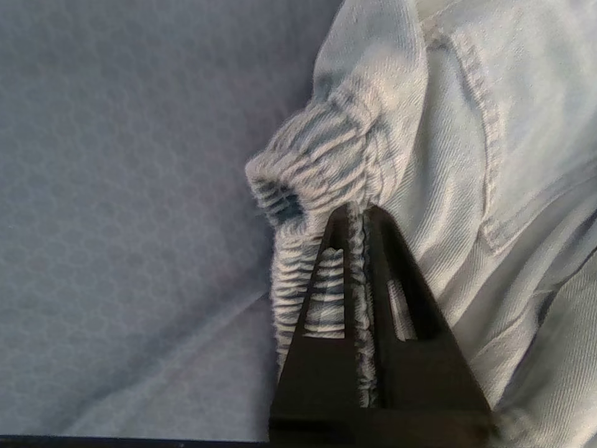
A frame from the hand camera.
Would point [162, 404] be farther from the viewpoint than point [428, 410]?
Yes
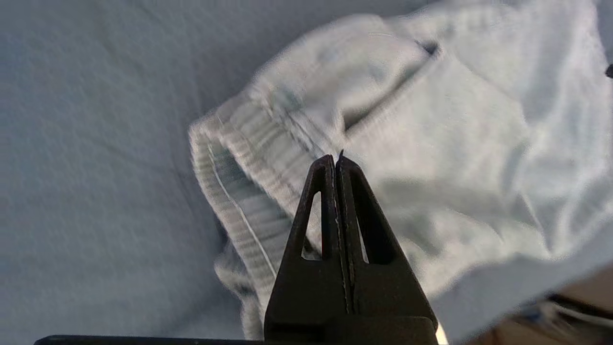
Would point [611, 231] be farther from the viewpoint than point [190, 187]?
Yes
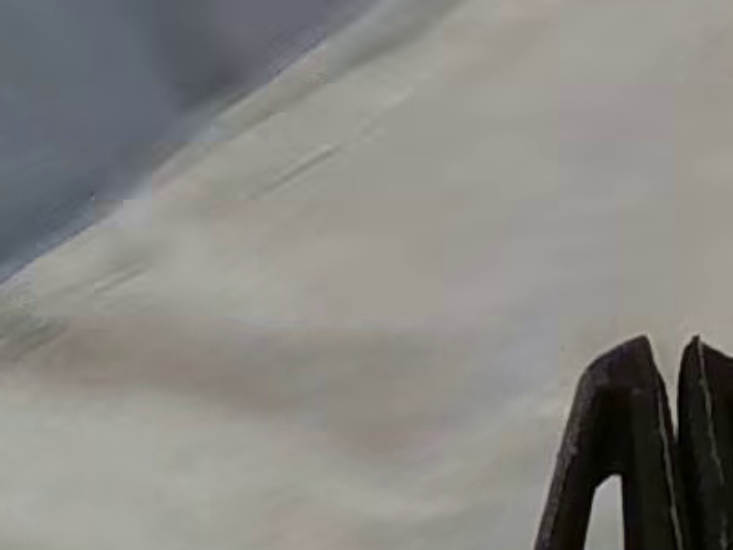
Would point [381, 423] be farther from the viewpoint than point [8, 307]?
No
